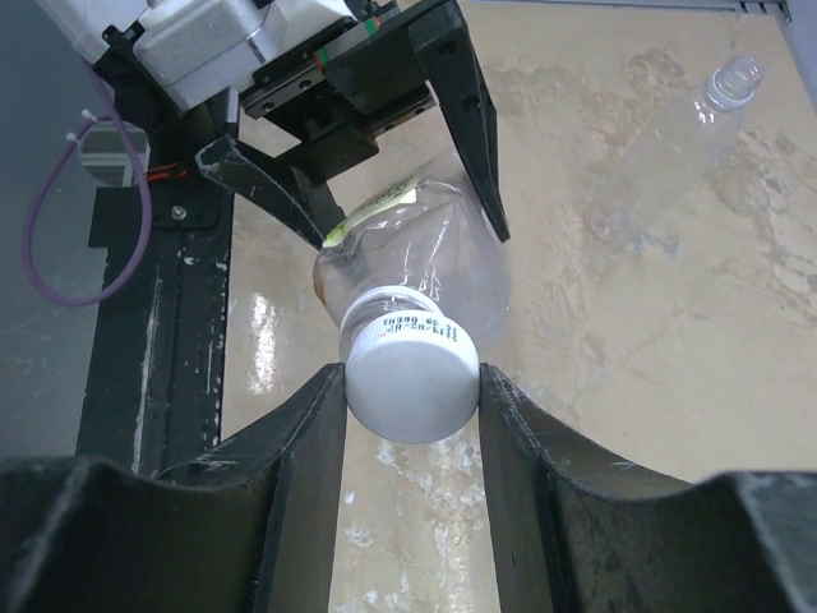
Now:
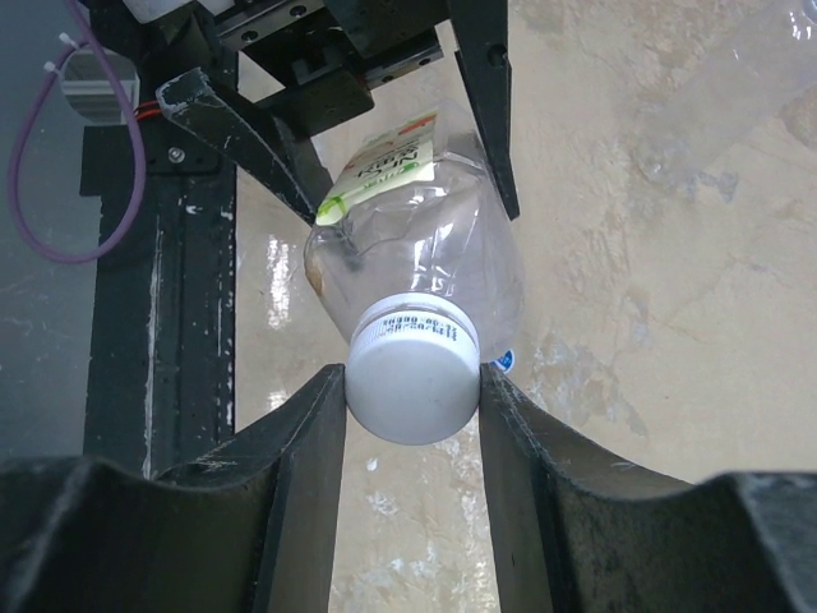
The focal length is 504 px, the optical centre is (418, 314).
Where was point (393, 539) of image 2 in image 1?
[368, 571]
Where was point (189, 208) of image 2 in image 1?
[187, 260]
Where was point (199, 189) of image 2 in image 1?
[198, 243]
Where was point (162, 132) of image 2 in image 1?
[167, 193]
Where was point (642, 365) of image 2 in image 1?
[601, 404]
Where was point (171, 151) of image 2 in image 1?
[174, 209]
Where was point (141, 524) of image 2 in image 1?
on the gripper
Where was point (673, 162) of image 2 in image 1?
[621, 225]
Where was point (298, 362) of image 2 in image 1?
[281, 399]
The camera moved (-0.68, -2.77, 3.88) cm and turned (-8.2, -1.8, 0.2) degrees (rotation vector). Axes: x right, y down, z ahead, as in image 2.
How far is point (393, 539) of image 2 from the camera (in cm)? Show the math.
In image 1: (368, 571)
Lens distortion: small
Without the rotation = (368, 571) rotated by (8.2, 1.8, -0.2) degrees = (387, 485)
Disparity in y = 485 - 539 = -54 px
Pixels from centre = 485 - 314 = 171 px
Depth = (focal length · move down - pixels from centre · move ahead) / disparity = (504 · (-2.77) - 171 · 3.88) / (-54) = (-1396.08 - 663.48) / (-54) = -2059.56 / (-54) = 38.1 cm
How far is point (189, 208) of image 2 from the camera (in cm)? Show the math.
In image 1: (187, 260)
Lens distortion: small
Without the rotation = (187, 260) rotated by (8.2, 1.8, -0.2) degrees = (200, 187)
Disparity in y = 187 - 208 = -21 px
Pixels from centre = 187 - 314 = -127 px
Depth = (focal length · move down - pixels from centre · move ahead) / disparity = (504 · (-2.77) - (-127) · 3.88) / (-21) = (-1396.08 - (-492.76)) / (-21) = -903.32 / (-21) = 43.0 cm
